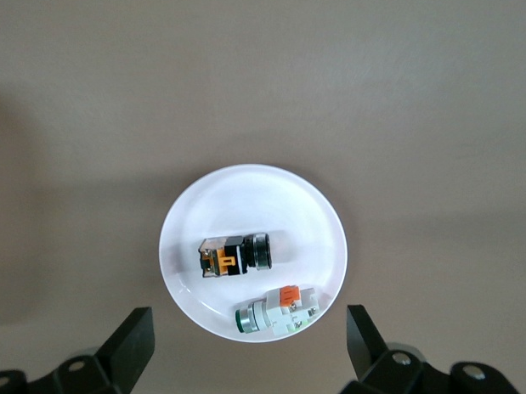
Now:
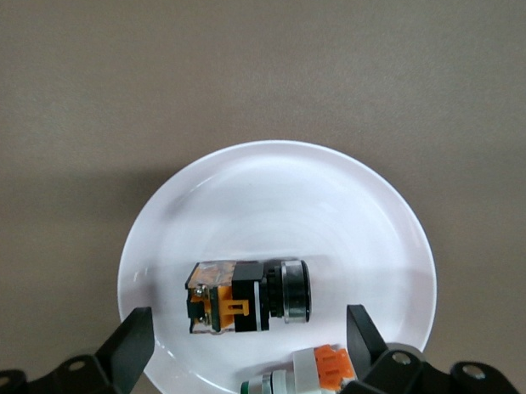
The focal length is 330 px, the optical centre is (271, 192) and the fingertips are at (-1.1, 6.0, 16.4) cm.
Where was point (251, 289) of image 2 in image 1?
[235, 250]
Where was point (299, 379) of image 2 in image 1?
[269, 304]
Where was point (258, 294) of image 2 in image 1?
[239, 252]
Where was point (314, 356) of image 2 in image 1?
[279, 292]
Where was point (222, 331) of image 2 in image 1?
[221, 275]
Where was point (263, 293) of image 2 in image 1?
[242, 252]
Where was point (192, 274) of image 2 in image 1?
[202, 245]
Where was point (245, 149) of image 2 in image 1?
[230, 170]
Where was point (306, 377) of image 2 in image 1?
[272, 302]
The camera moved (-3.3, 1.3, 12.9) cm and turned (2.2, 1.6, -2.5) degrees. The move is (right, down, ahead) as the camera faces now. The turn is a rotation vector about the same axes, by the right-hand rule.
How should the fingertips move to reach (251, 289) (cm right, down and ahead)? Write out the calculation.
Match in image 1: (235, 250)
Lens distortion: small
Without the rotation = (235, 250) rotated by (-2.2, -1.6, 2.5) degrees = (223, 262)
Parallax in x = 223 - 251 = -28 px
Pixels from centre = 223 - 271 = -48 px
Depth = (focal length * move right - pixels from centre * move ahead) / parallax = (330 * (-3.3) - (-48) * 12.9) / (-28) = (-1089 - (-619.2)) / (-28) = -469.8 / (-28) = 16.8 cm
Right of the camera = (x - centre x) * depth / focal length = (251 - 271) * 16.8 / 330 = -1.0 cm
Down from the camera = (y - centre y) * depth / focal length = (289 - 192) * 16.8 / 330 = 4.9 cm
Offset = (right, down, depth) - fingertips = (-1.0, 4.9, 16.8) - (-1.1, 6.0, 16.4) = (0.1, -1.1, 0.4) cm
Between the fingers? maybe
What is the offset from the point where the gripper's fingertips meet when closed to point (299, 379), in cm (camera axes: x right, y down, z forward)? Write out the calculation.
Match in image 1: (269, 304)
Lens distortion: small
Without the rotation = (269, 304) rotated by (-2.2, -1.6, 2.5) degrees = (254, 318)
Parallax in y = 318 - 379 = -61 px
Pixels from centre = 318 - 192 = 126 px
Depth = (focal length * move down - pixels from centre * move ahead) / parallax = (330 * 1.3 - 126 * 12.9) / (-61) = (429 - 1625.4) / (-61) = -1196.4 / (-61) = 19.6 cm
Right of the camera = (x - centre x) * depth / focal length = (299 - 271) * 19.6 / 330 = 1.7 cm
Down from the camera = (y - centre y) * depth / focal length = (379 - 192) * 19.6 / 330 = 11.1 cm
Offset = (right, down, depth) - fingertips = (1.7, 11.1, 19.6) - (-1.1, 6.0, 16.4) = (2.8, 5.1, 3.2) cm
Between the fingers? no
